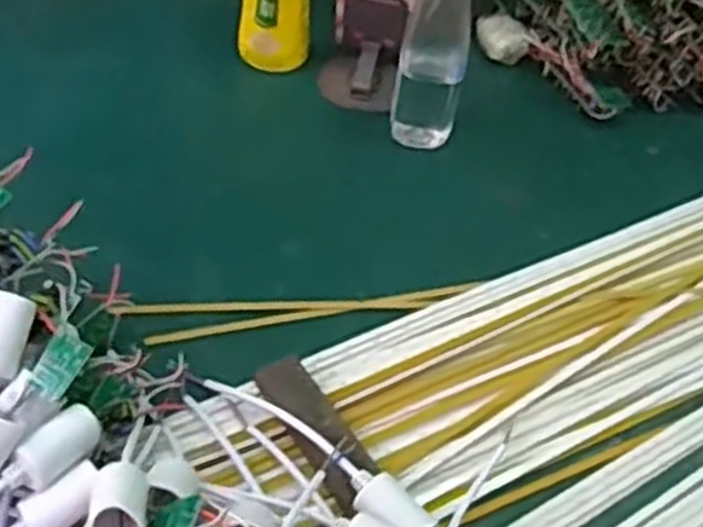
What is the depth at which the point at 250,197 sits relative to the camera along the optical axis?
2.451 ft

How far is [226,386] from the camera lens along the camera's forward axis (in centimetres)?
60.5

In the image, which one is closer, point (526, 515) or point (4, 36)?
point (526, 515)

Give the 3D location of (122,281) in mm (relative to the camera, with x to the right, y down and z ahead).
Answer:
(-160, 13, 644)

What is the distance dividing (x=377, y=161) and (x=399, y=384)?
10.00 inches

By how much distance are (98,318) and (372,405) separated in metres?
0.191

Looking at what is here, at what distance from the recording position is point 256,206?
741 mm

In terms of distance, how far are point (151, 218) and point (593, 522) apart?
0.386 metres

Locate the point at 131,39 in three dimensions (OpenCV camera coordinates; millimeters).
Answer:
(-214, -216, 906)

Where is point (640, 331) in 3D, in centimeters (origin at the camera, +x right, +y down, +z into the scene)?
(21.2, 5.1, 67.4)

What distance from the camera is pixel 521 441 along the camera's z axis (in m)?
0.591

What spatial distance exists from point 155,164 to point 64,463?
12.86 inches

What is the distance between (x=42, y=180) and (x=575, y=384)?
41.9 cm

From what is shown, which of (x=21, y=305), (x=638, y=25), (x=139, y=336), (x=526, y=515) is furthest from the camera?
(x=638, y=25)

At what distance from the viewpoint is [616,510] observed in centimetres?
57.5

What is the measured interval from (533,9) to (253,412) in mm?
565

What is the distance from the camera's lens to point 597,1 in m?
0.888

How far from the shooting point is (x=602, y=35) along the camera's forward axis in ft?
2.781

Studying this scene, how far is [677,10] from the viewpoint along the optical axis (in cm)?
84.6

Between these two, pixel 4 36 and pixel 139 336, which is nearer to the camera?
pixel 139 336

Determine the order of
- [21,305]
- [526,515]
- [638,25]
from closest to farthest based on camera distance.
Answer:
[21,305] < [526,515] < [638,25]

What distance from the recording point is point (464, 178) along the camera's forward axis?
0.802 meters

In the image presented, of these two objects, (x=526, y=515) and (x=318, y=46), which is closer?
(x=526, y=515)
